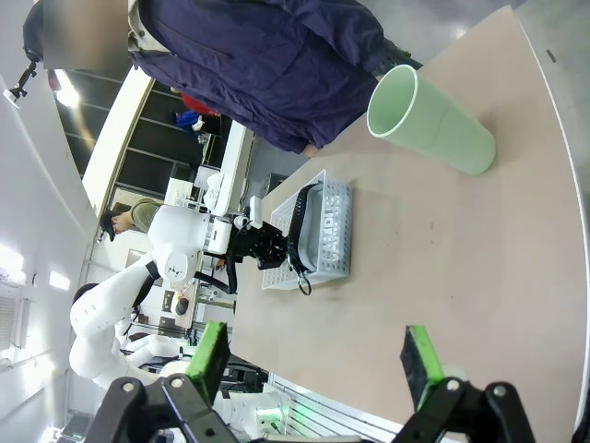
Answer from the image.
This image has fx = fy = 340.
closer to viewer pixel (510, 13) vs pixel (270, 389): Pixel (510, 13).
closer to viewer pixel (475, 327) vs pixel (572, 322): Pixel (572, 322).
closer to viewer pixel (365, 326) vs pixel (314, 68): Pixel (365, 326).
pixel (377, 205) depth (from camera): 22 in.
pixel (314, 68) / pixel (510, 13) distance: 16 in.
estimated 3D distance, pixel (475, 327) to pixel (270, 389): 35 in.
